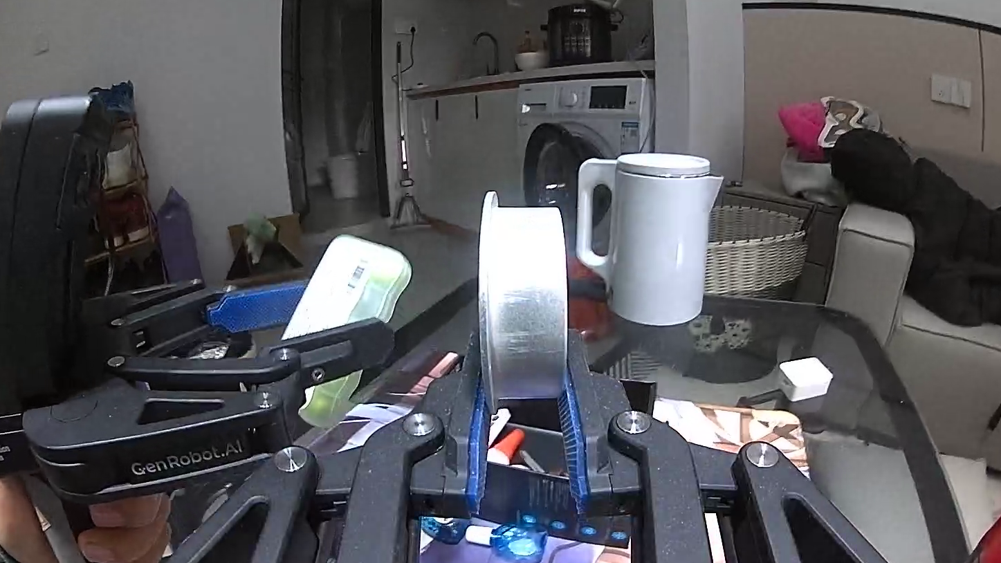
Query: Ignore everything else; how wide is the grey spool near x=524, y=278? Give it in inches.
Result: Roughly 0.8 in.
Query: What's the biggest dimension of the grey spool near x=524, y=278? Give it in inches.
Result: Roughly 1.9 in.
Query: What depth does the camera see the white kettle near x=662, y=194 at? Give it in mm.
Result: Roughly 509 mm.
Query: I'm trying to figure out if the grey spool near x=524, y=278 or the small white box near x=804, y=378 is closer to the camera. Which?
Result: The grey spool.
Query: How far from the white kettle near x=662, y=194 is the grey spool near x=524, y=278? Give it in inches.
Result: Roughly 17.8 in.
